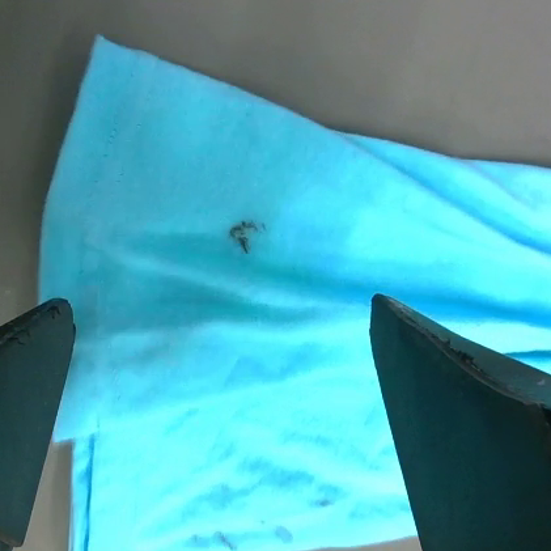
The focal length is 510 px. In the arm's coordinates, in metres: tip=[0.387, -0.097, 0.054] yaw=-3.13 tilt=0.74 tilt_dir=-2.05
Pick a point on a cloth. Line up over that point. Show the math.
Cloth: pixel (225, 233)
Spot straight below the gripper: (194, 289)
Gap right in the picture ≈ 0.013 m
Gap up in the picture ≈ 0.016 m
Picture right, in the arm's axes = (cos(yaw), sin(yaw)) = (cos(-3.13), sin(-3.13)) = (-1.000, -0.012)
Picture up, in the arm's axes = (-sin(yaw), cos(yaw)) = (0.012, -1.000)
Move = gap right * picture right + gap up * picture up = 0.013 * (-1.000, -0.012) + 0.016 * (0.012, -1.000) = (-0.013, -0.016) m
Target = tip + move = (0.387, -0.097) + (-0.013, -0.016) = (0.374, -0.113) m
Length of the move = sqrt((-0.013)^2 + (-0.016)^2) = 0.021 m
Already lined up (within 0.02 m)? 0.021 >= 0.02, so no
